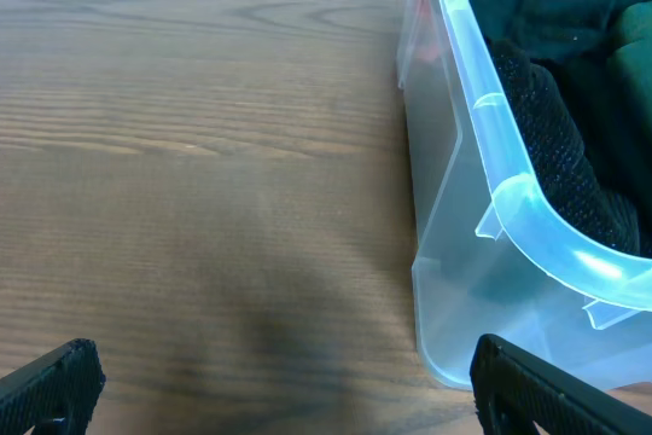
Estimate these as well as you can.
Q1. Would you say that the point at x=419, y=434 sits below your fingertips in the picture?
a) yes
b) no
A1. a

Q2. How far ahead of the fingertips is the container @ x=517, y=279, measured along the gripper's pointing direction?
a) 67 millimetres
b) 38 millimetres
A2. b

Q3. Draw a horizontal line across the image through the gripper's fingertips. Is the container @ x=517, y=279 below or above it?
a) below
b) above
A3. b

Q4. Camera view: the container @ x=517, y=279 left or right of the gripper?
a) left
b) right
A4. b

